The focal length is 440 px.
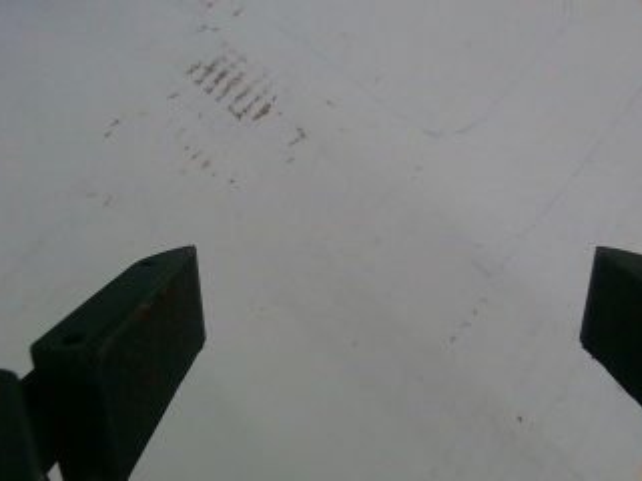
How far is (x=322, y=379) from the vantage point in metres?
0.25

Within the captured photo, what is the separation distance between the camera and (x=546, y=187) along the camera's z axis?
27.6cm

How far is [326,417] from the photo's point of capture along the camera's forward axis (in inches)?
9.57

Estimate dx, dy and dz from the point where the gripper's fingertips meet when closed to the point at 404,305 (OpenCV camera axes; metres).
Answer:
(0.034, 0.031, 0.148)

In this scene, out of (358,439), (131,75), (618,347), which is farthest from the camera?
(131,75)

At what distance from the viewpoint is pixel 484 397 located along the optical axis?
0.784ft

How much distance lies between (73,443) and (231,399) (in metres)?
0.20

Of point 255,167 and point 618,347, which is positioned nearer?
point 618,347

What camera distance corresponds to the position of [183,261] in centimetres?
9.0

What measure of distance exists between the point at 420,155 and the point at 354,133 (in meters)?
0.05

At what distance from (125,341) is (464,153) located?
0.27 metres

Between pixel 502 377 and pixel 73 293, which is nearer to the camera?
pixel 502 377

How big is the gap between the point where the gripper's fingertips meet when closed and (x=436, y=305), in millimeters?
159

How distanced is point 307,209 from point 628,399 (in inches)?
8.60

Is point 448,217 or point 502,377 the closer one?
point 502,377

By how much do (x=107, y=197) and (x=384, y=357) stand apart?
0.684 ft

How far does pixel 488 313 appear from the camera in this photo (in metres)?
0.25

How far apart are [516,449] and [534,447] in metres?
0.01

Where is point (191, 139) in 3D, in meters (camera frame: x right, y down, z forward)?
(-0.089, -0.070, 0.308)

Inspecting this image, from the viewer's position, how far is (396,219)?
0.28m

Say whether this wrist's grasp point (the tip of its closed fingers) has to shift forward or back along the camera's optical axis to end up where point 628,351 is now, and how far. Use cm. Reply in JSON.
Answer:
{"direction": "back", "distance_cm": 3.2}

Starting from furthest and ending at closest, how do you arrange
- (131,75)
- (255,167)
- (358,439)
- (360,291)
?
1. (131,75)
2. (255,167)
3. (360,291)
4. (358,439)

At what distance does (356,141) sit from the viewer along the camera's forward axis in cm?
29.8

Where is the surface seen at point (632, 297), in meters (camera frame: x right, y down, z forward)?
(0.059, 0.011, 0.078)

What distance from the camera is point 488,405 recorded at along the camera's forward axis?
0.24 meters

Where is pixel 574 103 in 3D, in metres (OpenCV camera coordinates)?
(0.180, -0.097, 0.295)

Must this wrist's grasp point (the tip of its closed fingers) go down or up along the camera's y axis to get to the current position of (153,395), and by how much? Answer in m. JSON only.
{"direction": "down", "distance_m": 0.018}
